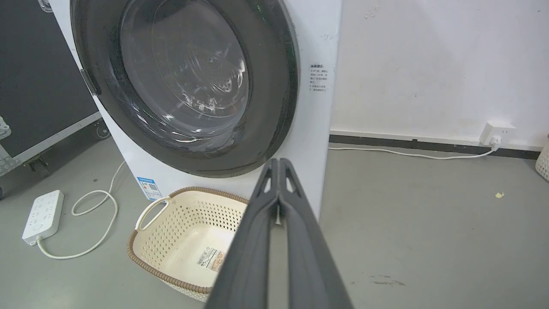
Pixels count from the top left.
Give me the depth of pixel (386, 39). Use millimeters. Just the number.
751
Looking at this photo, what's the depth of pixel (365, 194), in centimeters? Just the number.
75.9
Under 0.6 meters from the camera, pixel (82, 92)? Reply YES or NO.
NO.
